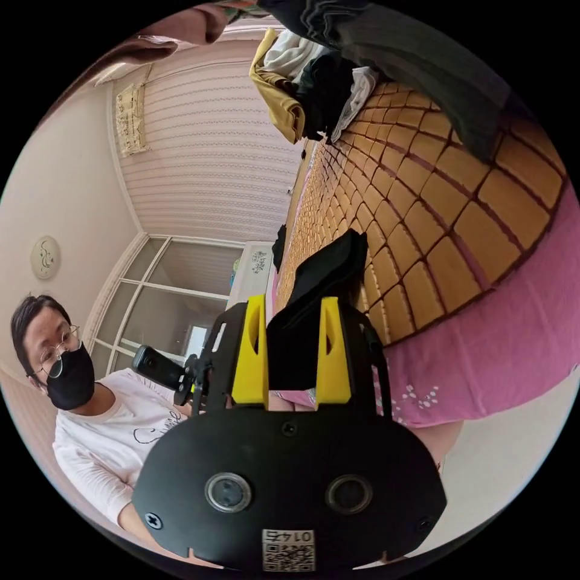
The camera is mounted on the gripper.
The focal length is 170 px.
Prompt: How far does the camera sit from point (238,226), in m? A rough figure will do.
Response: The depth is 2.32 m.

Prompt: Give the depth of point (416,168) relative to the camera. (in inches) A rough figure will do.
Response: I'd say 4 in.

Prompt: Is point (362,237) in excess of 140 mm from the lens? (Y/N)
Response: Y.

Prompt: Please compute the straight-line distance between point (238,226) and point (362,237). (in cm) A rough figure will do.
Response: Best guess: 247 cm.

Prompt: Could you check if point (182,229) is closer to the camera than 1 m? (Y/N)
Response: N.

